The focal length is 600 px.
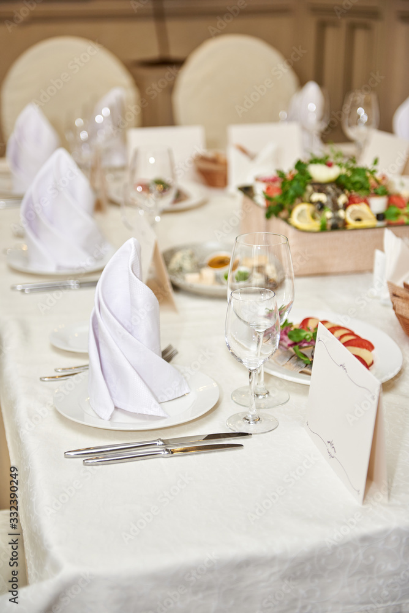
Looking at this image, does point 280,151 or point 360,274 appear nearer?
point 360,274

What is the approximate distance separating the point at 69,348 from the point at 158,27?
2.95m

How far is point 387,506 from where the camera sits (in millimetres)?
686

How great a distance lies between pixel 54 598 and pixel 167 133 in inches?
77.2

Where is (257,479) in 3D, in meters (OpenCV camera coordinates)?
(0.06, 0.21, 0.74)

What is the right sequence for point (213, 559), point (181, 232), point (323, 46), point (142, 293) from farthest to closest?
point (323, 46), point (181, 232), point (142, 293), point (213, 559)

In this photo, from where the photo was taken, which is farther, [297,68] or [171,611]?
[297,68]

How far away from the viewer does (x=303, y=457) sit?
0.78 metres

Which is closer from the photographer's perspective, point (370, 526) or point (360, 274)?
point (370, 526)

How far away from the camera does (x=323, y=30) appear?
374 cm

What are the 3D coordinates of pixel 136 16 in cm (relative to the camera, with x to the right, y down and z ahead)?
(-38, -163, 340)

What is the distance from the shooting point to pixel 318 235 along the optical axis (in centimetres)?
140

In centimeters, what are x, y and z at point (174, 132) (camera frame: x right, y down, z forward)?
(-11, -66, 232)

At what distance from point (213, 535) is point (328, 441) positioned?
0.65 feet

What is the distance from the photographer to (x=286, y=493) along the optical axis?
2.34 ft

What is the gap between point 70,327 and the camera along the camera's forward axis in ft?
3.70

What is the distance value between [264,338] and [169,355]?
0.29 metres

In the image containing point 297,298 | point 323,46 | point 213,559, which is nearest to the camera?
point 213,559

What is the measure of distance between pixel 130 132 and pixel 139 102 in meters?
1.45

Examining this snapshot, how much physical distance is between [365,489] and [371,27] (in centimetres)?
348

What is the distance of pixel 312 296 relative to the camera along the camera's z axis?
1.31 m

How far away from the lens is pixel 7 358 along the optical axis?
3.47 feet

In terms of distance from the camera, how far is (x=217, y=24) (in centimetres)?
359
